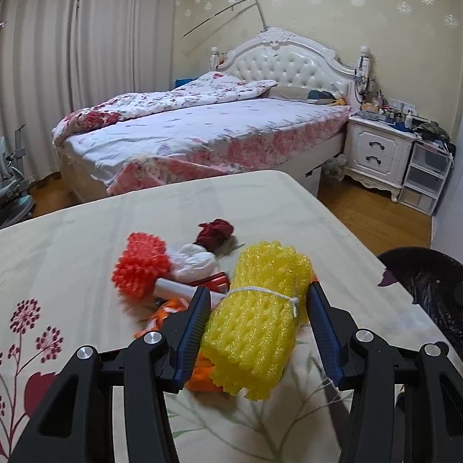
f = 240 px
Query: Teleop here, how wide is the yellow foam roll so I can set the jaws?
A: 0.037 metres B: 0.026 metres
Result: A
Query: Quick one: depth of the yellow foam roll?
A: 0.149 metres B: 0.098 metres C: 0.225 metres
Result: B
